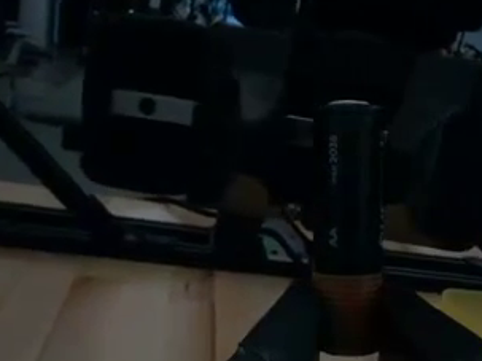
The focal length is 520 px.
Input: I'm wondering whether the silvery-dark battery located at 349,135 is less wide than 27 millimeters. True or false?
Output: True.
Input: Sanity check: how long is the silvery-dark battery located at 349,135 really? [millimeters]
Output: 53 millimeters.
